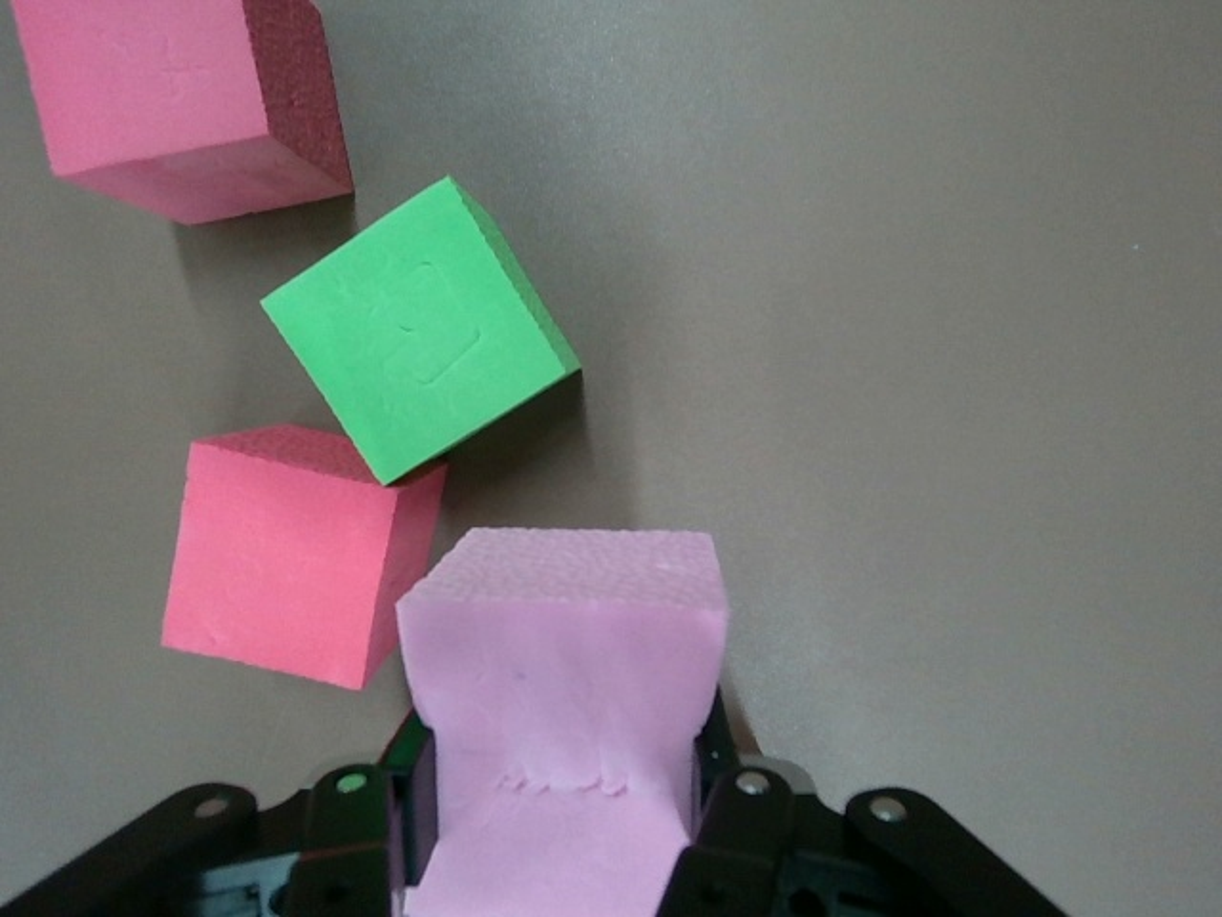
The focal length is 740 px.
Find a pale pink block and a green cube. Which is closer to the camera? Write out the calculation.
Pale pink block: pixel (552, 707), depth: about 13.4 cm
Green cube: pixel (415, 323), depth: about 19.8 cm
Comparison: 13.4 < 19.8
Answer: pale pink block
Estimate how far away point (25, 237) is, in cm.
25.3
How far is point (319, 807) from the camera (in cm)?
11.0
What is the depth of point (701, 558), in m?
0.156
